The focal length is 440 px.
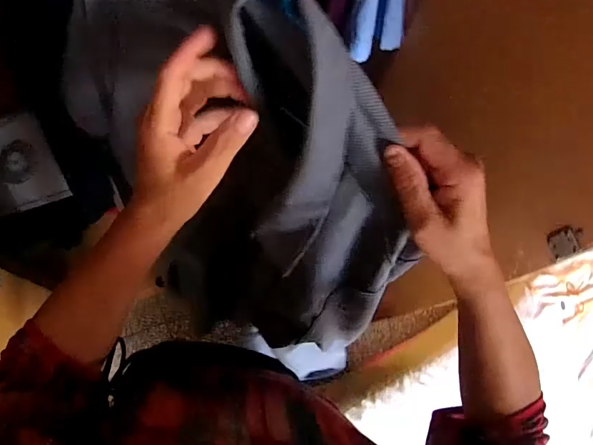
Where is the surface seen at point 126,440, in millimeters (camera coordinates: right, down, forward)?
(-104, 150, 251)

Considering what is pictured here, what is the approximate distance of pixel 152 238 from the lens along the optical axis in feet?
0.993

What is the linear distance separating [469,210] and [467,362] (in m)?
0.151

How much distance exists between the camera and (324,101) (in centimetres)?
24.5

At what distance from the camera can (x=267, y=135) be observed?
34.0cm

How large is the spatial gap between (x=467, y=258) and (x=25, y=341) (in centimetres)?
33.6

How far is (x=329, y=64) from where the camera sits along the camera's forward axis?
240 mm

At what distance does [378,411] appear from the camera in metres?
0.891

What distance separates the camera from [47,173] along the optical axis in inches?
39.64

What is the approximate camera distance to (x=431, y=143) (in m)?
0.270

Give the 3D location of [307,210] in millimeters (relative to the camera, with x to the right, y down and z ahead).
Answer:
(8, -8, 309)

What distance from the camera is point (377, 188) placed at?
308mm

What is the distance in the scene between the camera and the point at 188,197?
28.8cm

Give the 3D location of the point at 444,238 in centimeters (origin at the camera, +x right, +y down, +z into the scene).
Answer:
(9.9, 1.2, 27.9)
